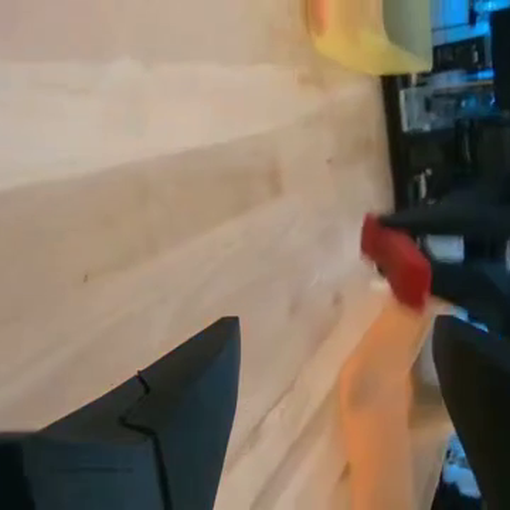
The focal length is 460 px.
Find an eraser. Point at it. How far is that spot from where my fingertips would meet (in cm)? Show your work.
Where the fingertips would meet: pixel (340, 339), depth ≈ 11.0 cm
Eraser: pixel (398, 262), depth ≈ 16.7 cm
Ahead = object depth - fingertip depth = 16.7 - 11.0 = 5.7 cm
Right of the fingertips ≈ 2.7 cm
Down from the fingertips ≈ -1.8 cm
Distance = √(ahead² + right² + down²) = √(5.7² + 2.7² + (-1.8)²) = 6.6 cm
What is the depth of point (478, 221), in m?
0.179
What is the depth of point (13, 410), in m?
0.171
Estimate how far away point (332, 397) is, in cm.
42.5
